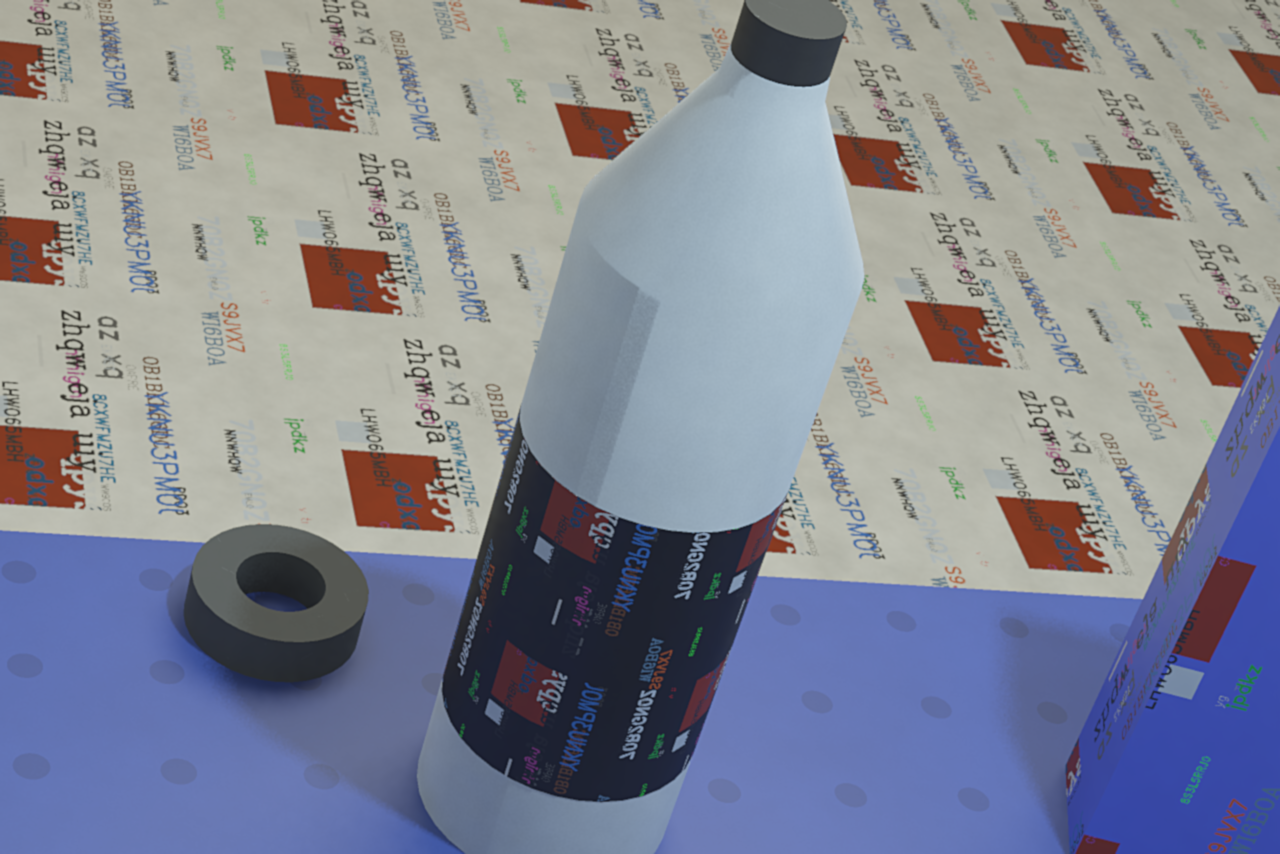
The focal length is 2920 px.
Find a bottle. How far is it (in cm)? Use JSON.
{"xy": [650, 457], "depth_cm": 86.3}
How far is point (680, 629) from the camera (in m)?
0.91
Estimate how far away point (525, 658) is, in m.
0.92
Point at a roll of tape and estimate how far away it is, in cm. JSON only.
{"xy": [269, 631], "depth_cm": 100.3}
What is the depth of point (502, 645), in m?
0.92
